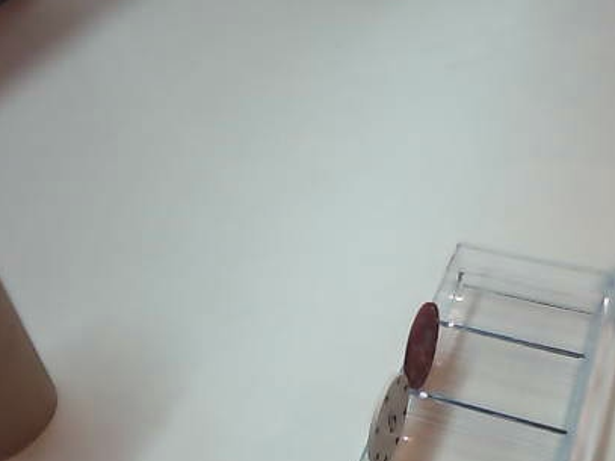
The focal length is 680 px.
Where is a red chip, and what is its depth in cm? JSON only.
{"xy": [422, 340], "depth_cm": 29.1}
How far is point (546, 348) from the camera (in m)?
0.316
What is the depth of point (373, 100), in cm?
46.3
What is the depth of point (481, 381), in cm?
30.8
